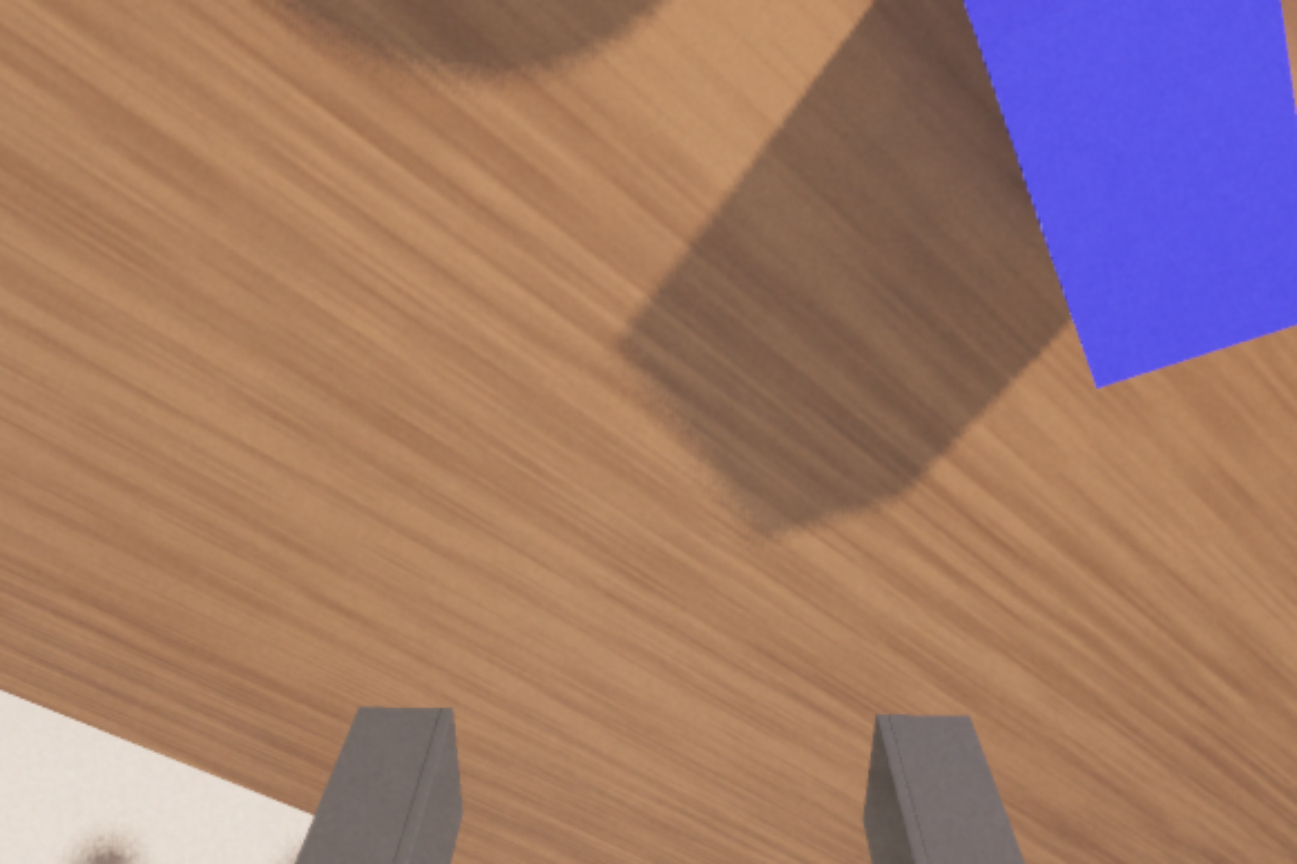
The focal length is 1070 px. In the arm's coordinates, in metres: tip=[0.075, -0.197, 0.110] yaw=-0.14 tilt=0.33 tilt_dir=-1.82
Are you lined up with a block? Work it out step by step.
Block: pixel (1148, 126)
Spot straight below the gripper: (698, 184)
Gap right in the image ≈ 0.079 m
Gap up in the image ≈ 0.051 m
Image right, in the arm's axes = (cos(yaw), sin(yaw)) = (cos(-0.14), sin(-0.14)) = (0.990, -0.140)
Image up, in the arm's axes = (-sin(yaw), cos(yaw)) = (0.140, 0.990)
Move = gap right × image right + gap up × image up = 0.079 × (0.990, -0.140) + 0.051 × (0.140, 0.990) = (0.085, 0.039) m
Goal = tip + move = (0.075, -0.197) + (0.085, 0.039) = (0.160, -0.158) m
Length of the move = √(0.085² + 0.039²) = 0.094 m
Lined up (within 0.02 m)? 0.094 ≥ 0.02, so no
